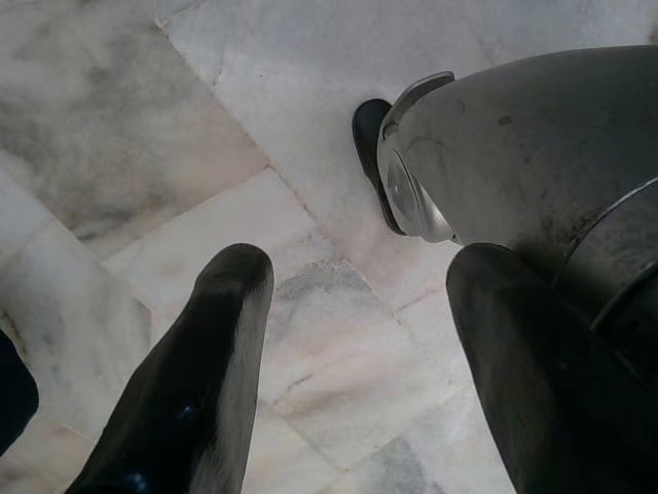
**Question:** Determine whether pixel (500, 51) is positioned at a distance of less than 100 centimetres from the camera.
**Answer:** yes

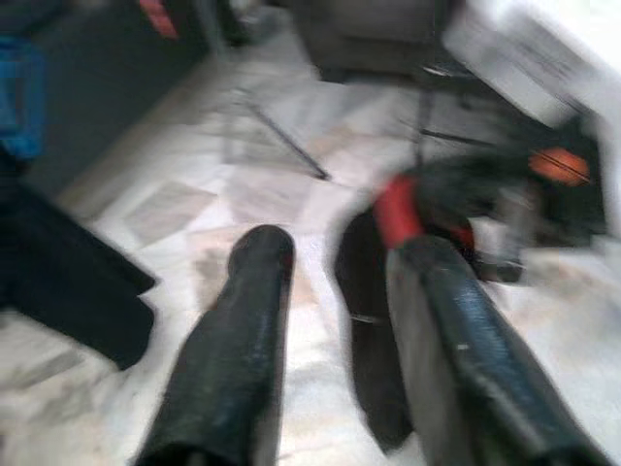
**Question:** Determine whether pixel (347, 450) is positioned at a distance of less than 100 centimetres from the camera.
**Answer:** yes

